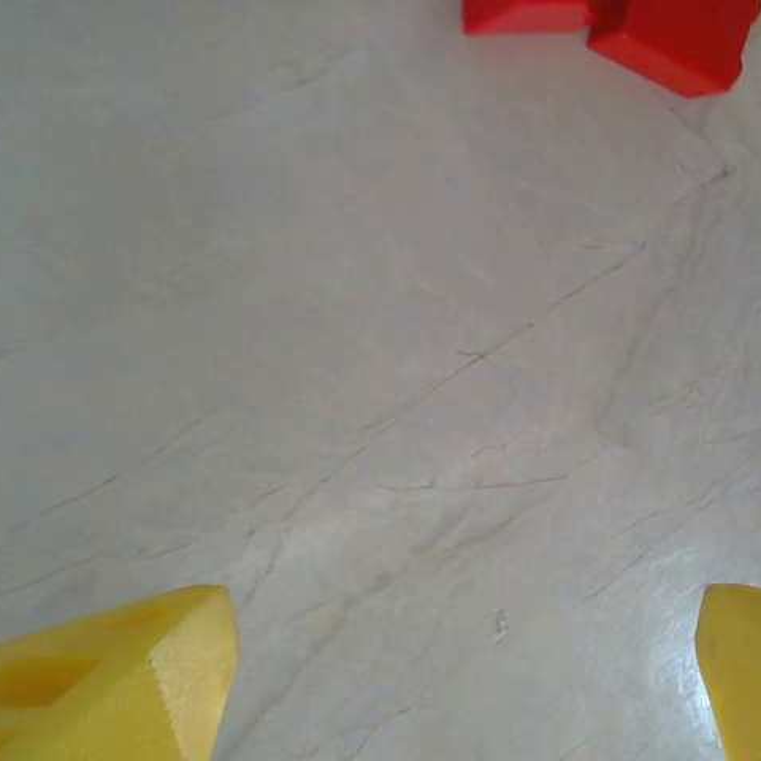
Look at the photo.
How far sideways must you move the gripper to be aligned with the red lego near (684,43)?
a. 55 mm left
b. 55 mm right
b

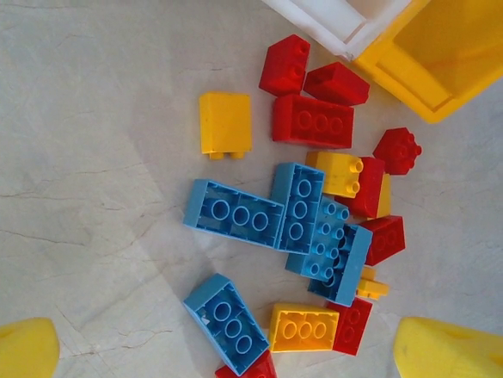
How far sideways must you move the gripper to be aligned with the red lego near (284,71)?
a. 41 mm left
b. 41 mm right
b

